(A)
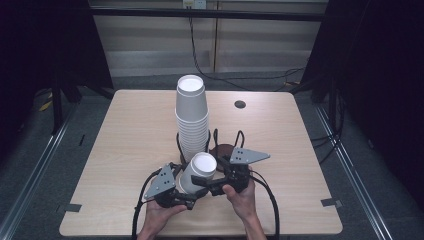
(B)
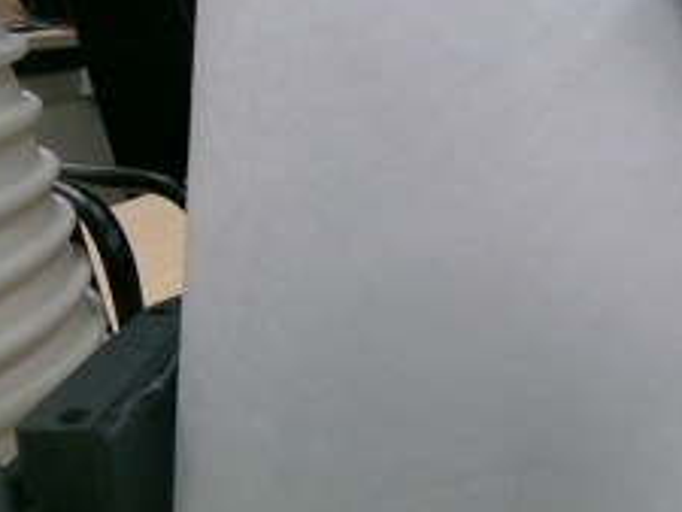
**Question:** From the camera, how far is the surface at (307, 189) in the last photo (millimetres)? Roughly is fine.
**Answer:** 56 millimetres.

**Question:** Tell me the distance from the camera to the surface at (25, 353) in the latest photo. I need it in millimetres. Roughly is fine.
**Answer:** 135 millimetres.

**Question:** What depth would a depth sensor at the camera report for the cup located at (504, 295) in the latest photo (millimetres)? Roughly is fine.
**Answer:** 50 millimetres.

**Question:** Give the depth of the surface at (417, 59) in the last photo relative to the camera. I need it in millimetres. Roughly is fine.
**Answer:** 53 millimetres.

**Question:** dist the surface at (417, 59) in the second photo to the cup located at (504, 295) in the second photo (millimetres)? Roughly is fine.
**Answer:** 20 millimetres.

